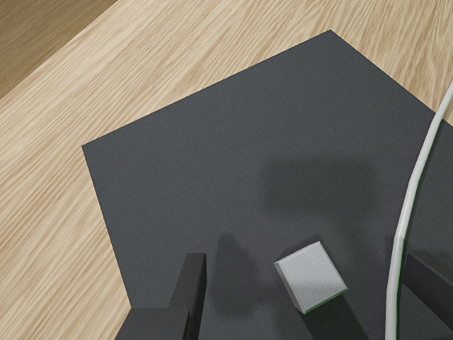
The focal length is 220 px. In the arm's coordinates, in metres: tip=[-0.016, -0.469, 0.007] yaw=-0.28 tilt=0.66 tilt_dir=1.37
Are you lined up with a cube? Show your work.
Cube: pixel (310, 278)
Spot straight below the gripper: (301, 267)
Error right in the picture ≈ 0.005 m
Error up in the picture ≈ -0.006 m
Picture right, in the arm's axes = (cos(yaw), sin(yaw)) = (cos(-0.28), sin(-0.28)) = (0.961, -0.276)
Picture up, in the arm's axes = (-sin(yaw), cos(yaw)) = (0.276, 0.961)
Move = error right × picture right + error up × picture up = 0.005 × (0.961, -0.276) + (-0.006) × (0.276, 0.961) = (0.003, -0.007) m
New position = tip + move = (-0.016, -0.469) + (0.003, -0.007) = (-0.013, -0.476) m
Distance to move = √(0.003² + (-0.007)²) = 0.008 m
Lined up (within 0.02 m)? 0.008 < 0.02, so yes
